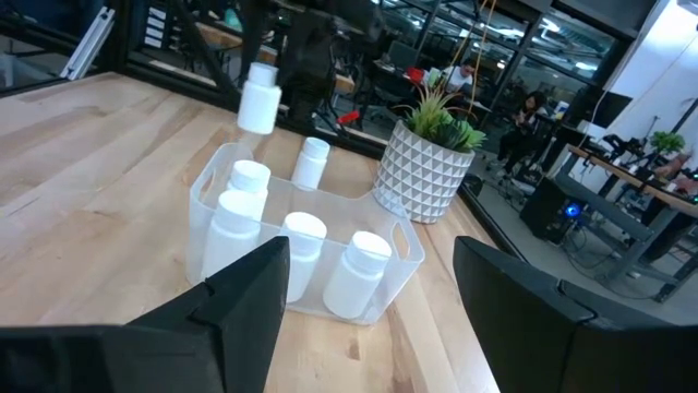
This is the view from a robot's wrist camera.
Using pixel coordinates with the origin at the top-left corner, does the cap seen at (251, 175) have a smaller x value than the potted plant seen at (434, 141)?
yes
Poking the potted plant seen at (434, 141) so it drifts toward the cap seen at (251, 175): left or right side, as the camera sees it?
right
Which of the cap seen at (251, 175) or the potted plant seen at (434, 141) could a straight wire from the camera reach using the shorter length?
the cap
